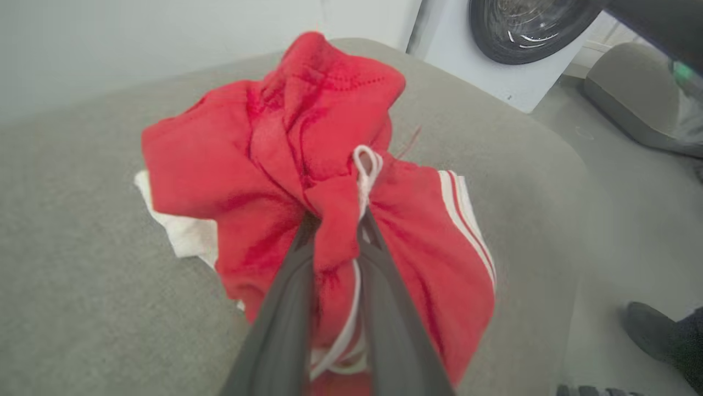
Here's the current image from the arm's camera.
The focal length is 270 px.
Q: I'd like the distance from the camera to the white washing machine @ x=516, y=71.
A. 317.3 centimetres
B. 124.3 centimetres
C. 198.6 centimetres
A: B
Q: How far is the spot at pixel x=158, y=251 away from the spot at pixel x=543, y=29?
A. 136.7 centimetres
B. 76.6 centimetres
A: A
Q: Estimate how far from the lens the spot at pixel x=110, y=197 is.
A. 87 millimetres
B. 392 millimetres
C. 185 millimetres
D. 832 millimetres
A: C
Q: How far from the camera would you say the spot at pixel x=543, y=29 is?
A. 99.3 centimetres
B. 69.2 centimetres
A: A
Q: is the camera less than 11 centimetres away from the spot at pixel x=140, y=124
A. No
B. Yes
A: A
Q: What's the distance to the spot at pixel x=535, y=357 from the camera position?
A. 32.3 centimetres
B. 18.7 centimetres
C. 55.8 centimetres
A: B
